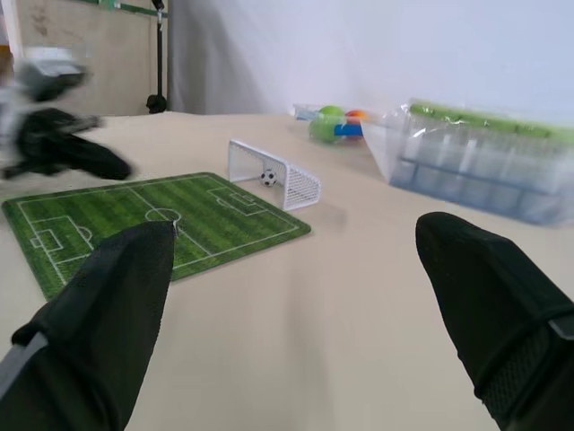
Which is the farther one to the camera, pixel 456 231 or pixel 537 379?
pixel 456 231

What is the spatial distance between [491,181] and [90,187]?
50.8 cm

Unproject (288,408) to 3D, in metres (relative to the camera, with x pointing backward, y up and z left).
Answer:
(-0.172, -0.096, -0.003)

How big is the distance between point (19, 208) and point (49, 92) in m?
0.109

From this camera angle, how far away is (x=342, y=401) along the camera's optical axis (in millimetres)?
178

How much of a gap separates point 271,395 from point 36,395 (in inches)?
5.59

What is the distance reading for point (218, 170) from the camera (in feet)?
1.619

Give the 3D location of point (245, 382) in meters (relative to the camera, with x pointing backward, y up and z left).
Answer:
(-0.183, -0.088, 0.019)

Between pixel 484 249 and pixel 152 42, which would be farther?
pixel 152 42

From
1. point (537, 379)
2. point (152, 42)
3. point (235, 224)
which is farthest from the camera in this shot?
point (152, 42)

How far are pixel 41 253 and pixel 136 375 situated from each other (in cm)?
24.1

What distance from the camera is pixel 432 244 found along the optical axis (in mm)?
91

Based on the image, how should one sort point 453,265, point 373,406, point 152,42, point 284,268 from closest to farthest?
point 453,265, point 373,406, point 284,268, point 152,42

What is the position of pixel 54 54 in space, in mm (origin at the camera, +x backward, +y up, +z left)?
(-305, 139, 199)

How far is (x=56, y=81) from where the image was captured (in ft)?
0.989

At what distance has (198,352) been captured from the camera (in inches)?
7.82

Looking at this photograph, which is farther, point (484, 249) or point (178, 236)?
point (178, 236)

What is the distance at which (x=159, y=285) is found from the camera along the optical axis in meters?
0.088

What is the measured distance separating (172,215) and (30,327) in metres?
0.296

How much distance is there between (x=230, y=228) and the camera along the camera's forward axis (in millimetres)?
339

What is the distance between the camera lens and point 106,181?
0.404 metres

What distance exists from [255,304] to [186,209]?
0.529 ft

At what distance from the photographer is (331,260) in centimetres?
31.0
